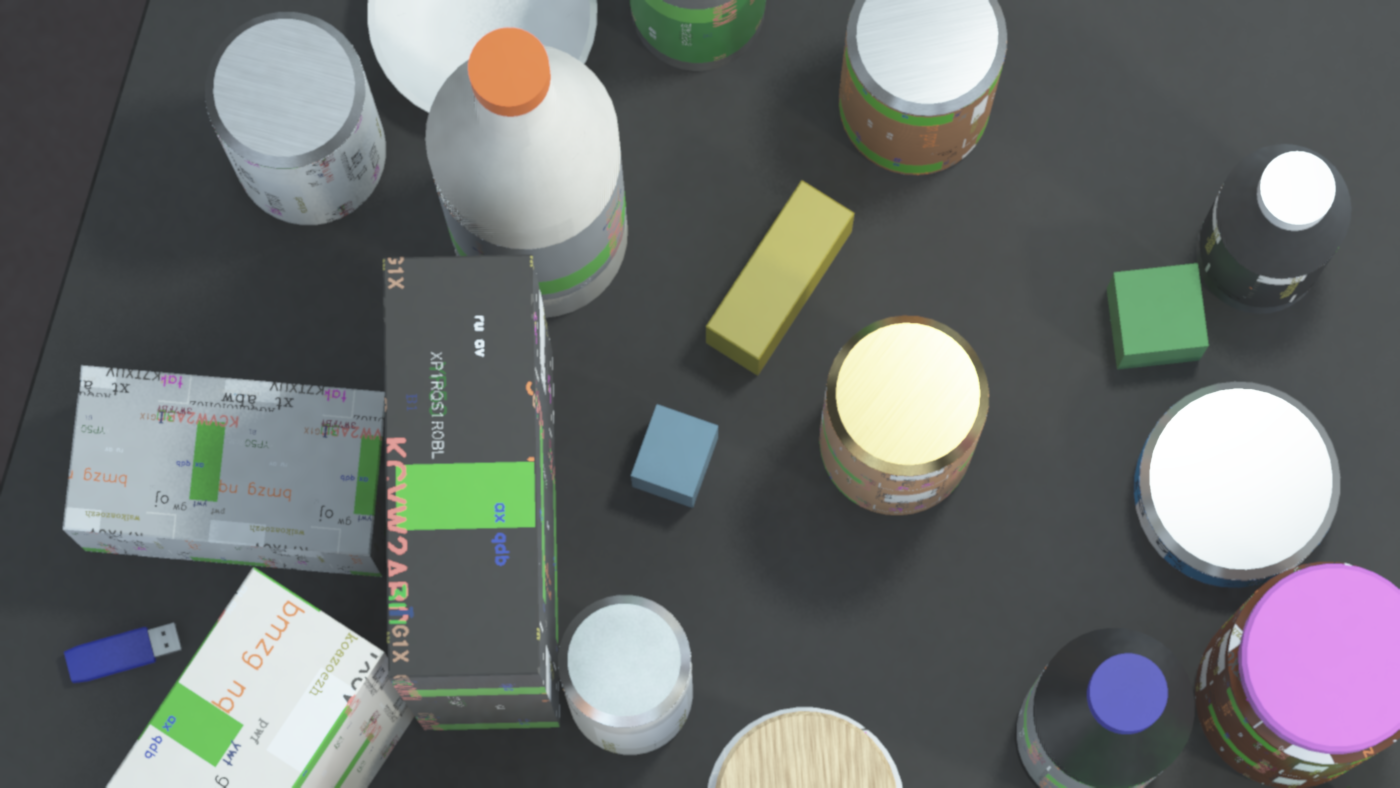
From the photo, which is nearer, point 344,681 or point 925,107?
point 344,681

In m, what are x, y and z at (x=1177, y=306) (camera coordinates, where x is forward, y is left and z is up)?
(1.891, -0.203, 0.037)

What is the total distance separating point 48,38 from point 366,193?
771mm

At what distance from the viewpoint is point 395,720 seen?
6.056 ft

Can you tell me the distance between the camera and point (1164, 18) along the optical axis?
1949 millimetres

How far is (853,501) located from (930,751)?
0.367ft

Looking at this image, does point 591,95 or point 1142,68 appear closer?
point 591,95

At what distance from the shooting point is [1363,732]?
1.75 m

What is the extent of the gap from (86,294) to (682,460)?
0.27 metres

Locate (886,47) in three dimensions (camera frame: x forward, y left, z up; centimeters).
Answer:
(182.1, -7.6, 14.2)

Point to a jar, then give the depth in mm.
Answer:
(1304, 676), 1749 mm

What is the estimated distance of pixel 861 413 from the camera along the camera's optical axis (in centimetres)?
179.6

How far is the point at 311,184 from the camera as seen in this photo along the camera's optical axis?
1853mm

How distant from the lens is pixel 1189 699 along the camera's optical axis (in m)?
1.76

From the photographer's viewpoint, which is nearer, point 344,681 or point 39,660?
point 344,681

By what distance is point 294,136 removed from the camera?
181.6cm

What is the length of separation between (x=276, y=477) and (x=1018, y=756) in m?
0.34

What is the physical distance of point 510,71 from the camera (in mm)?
1636
